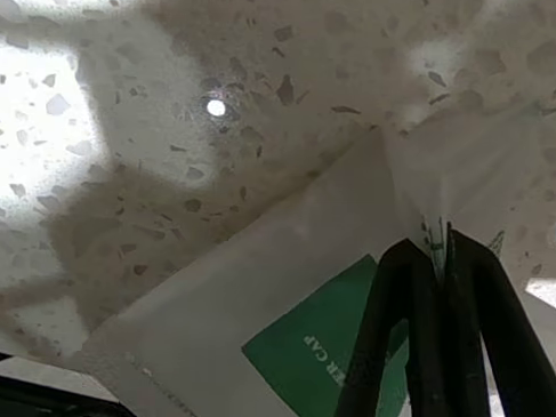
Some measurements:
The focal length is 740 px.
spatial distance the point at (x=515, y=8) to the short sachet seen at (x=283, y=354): 73 mm
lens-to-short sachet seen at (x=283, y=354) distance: 141 mm
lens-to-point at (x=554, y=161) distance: 127 mm
